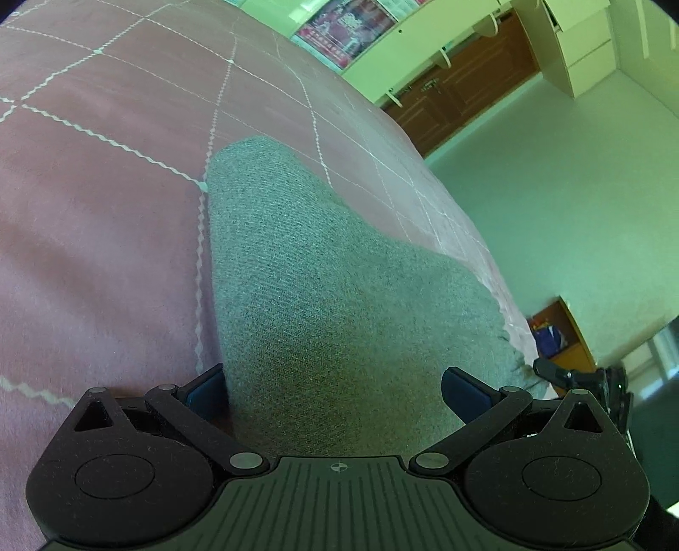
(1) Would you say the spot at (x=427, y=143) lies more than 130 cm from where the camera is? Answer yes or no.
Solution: Yes.
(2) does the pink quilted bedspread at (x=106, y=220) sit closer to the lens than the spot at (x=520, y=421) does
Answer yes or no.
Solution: No.
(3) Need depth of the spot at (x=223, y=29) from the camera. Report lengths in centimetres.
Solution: 39.7
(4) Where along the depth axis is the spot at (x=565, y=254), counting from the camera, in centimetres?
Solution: 206.2
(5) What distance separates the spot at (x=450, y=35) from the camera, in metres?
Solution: 1.488
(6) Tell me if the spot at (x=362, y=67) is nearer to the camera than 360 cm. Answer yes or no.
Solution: Yes.
